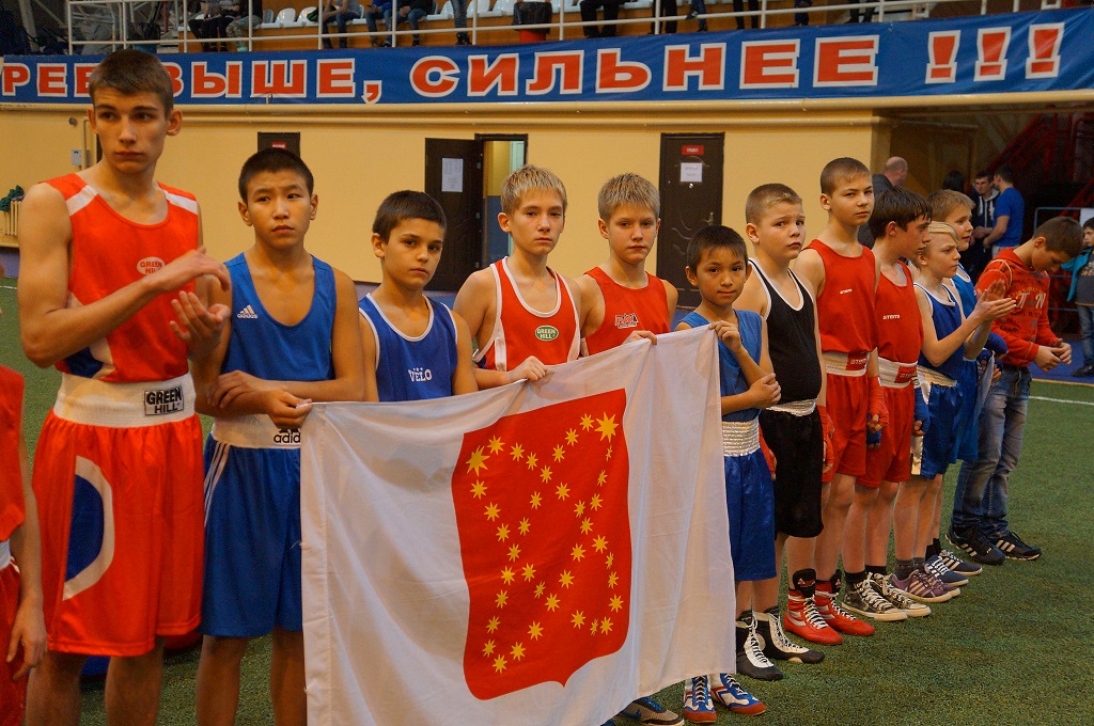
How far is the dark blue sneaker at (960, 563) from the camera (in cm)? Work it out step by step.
Opposite edges: (938, 553), (980, 573)
Real size across the view ~ 17.6 cm
Size in the image = sqrt((980 - 938)**2 + (573 - 553)**2) = 47 px
Focal length ~ 1670 px
Depth = focal length * real size / size in the image = 1670 * 17.6 / 47 = 625.4 cm
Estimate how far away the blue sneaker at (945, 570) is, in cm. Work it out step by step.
Opposite edges: (927, 559), (964, 585)
Real size across the view ~ 16.7 cm
Size in the image = sqrt((964 - 927)**2 + (585 - 559)**2) = 45 px
Depth = focal length * real size / size in the image = 1670 * 16.7 / 45 = 619.8 cm
